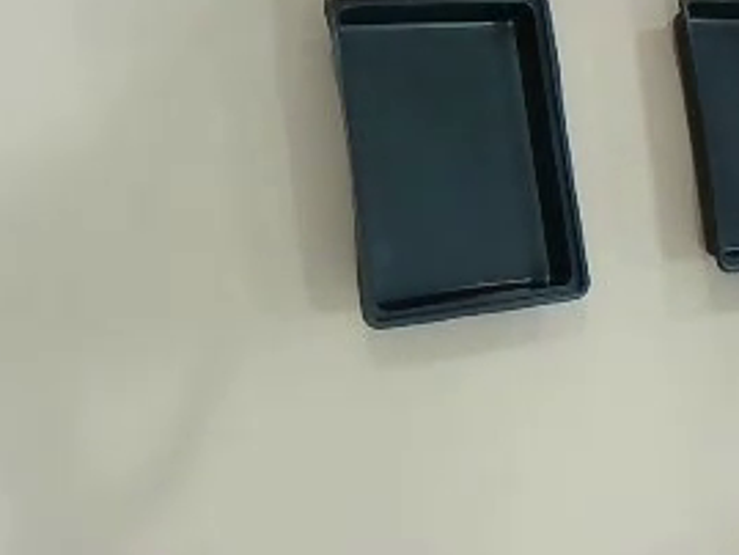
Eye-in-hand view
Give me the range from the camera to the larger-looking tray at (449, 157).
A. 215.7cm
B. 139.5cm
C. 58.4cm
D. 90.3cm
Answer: C.
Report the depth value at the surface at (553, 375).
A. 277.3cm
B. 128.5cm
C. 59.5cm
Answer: C.
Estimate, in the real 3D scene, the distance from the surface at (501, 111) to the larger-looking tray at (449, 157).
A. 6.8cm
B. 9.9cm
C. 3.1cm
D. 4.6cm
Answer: D.
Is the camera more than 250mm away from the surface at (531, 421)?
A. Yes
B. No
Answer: A.
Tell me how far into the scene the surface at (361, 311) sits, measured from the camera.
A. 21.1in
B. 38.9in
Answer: A.
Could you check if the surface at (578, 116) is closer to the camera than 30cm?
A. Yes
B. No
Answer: B.
